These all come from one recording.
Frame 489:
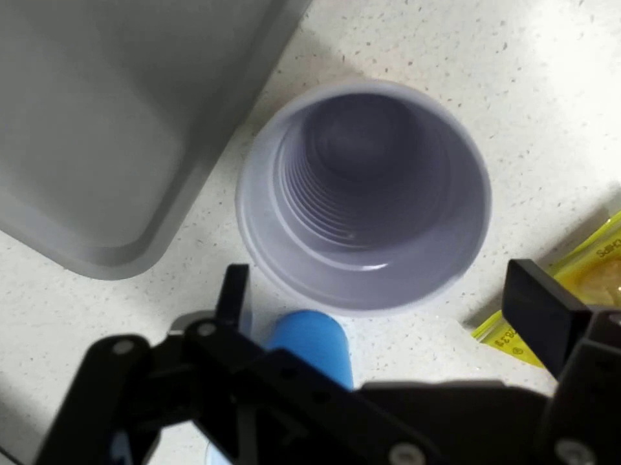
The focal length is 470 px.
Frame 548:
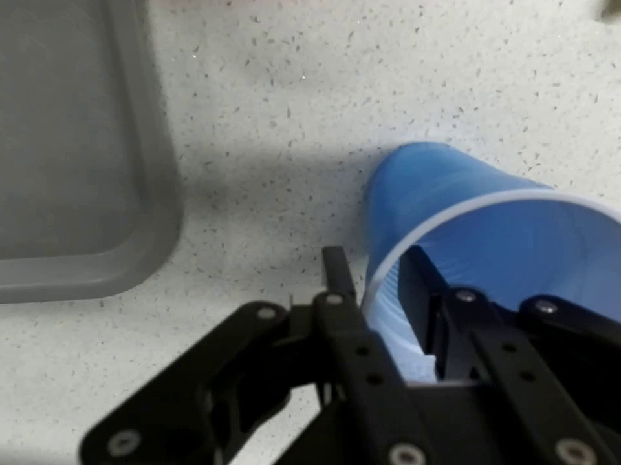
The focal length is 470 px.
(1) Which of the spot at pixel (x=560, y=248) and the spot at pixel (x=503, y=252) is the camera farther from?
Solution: the spot at pixel (x=503, y=252)
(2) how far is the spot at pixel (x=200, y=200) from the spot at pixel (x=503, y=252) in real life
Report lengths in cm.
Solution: 15.4 centimetres
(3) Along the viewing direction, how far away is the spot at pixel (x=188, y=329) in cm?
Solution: 28.6 centimetres
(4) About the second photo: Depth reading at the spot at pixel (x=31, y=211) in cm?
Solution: 24.8 centimetres
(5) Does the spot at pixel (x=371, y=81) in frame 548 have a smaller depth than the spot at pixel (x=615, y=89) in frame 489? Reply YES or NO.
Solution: YES
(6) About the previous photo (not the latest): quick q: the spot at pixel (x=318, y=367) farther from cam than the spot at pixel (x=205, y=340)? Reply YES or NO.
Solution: YES
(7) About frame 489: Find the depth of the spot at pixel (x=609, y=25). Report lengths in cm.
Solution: 25.6 centimetres
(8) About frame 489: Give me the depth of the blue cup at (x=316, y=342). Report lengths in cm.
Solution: 31.3 centimetres
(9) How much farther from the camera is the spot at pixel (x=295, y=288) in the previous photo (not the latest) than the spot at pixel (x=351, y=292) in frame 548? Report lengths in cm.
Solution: 6.2 centimetres
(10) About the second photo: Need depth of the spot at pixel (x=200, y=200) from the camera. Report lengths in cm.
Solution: 24.9 centimetres
